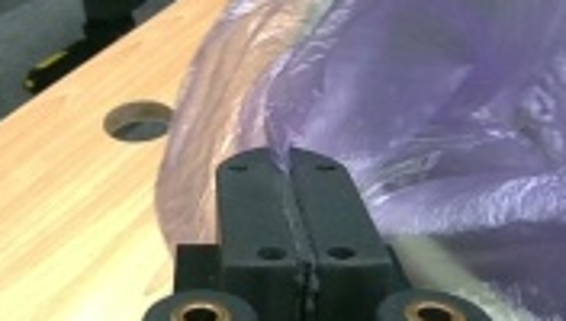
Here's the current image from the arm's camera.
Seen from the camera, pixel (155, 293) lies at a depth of 35.1 centimetres.
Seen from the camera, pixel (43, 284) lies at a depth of 35.4 centimetres.
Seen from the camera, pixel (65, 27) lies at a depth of 195.3 centimetres.
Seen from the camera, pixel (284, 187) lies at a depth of 10.5 centimetres.
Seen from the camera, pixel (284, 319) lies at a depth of 8.5 centimetres.
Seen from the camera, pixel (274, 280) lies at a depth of 8.4 centimetres.
